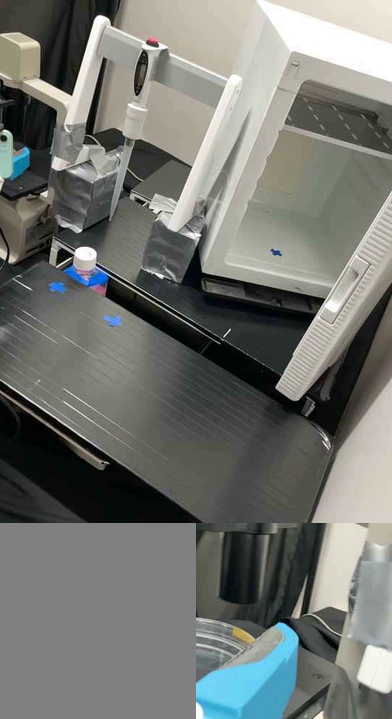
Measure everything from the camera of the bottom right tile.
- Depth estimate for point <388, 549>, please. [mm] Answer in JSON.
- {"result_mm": 187}
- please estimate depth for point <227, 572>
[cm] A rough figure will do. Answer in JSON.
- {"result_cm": 29}
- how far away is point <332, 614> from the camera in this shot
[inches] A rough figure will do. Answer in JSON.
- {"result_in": 40}
